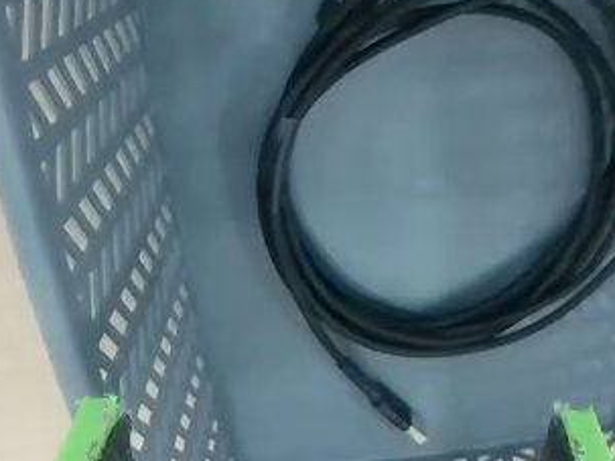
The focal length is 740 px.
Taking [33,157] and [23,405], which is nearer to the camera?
[33,157]

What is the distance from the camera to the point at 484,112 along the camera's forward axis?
10.63 inches

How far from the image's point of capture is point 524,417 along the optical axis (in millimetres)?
334

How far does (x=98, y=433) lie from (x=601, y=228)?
0.228m

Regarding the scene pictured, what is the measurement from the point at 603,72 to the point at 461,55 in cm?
5.5

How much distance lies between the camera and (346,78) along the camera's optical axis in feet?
0.866

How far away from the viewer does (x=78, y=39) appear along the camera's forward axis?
0.623 feet

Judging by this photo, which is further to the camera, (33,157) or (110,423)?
(33,157)

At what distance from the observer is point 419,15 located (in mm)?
242

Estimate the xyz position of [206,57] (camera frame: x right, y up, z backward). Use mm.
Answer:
(-37, 62, -260)

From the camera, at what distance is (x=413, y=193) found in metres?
0.284

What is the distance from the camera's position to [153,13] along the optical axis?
0.252 meters

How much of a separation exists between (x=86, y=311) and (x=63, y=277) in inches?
0.65

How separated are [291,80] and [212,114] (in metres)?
0.037

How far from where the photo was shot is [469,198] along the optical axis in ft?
0.936

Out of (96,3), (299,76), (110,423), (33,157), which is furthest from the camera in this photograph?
(299,76)

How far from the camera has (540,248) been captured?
0.970 ft

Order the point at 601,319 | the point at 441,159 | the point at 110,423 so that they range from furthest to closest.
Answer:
the point at 601,319, the point at 441,159, the point at 110,423

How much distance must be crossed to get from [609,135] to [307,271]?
131mm

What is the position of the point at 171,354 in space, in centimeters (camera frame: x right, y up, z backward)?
(-4.9, -4.5, -26.1)

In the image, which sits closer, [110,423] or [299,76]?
[110,423]

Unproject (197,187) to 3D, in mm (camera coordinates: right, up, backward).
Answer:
(-42, 16, -282)

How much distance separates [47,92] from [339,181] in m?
0.138
